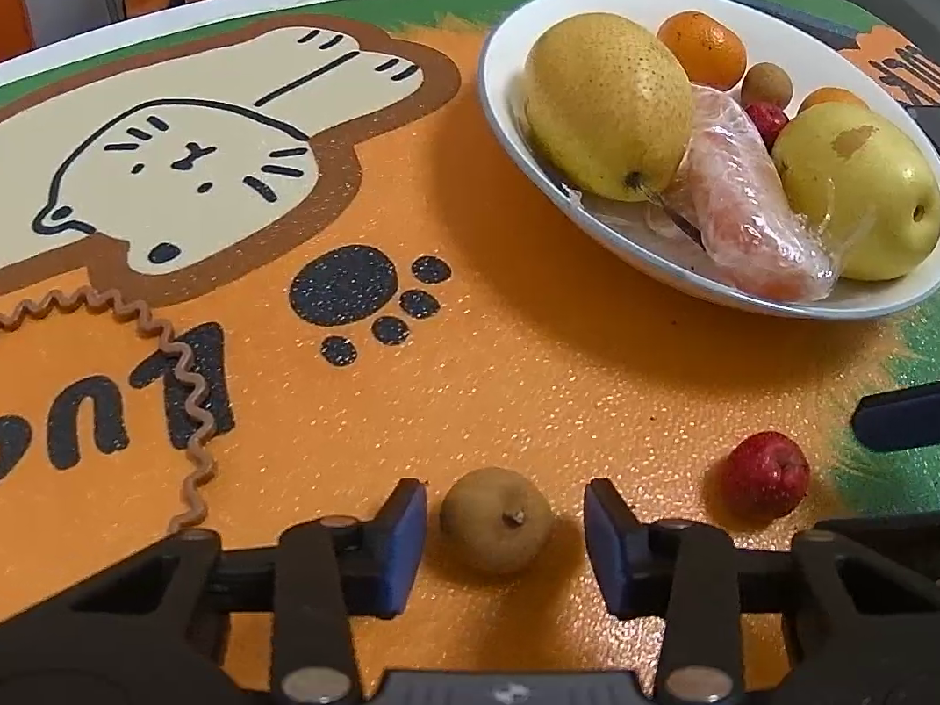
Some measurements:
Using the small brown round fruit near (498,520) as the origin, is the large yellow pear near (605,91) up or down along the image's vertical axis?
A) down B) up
B) up

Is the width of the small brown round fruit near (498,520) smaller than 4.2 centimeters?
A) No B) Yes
B) Yes

